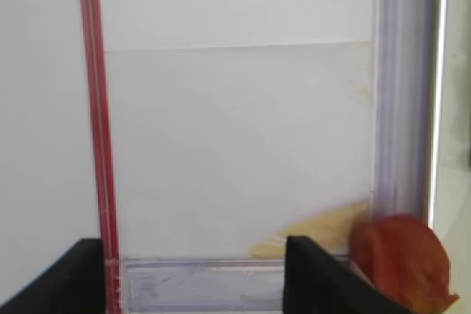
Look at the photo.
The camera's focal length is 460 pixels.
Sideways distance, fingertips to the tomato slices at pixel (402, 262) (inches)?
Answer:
Best guess: 4 in right.
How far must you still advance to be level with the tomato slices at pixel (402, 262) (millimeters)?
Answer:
Roughly 106 mm ahead of the tips.
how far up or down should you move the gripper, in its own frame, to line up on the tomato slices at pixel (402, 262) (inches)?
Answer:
You'd move 3 in down.
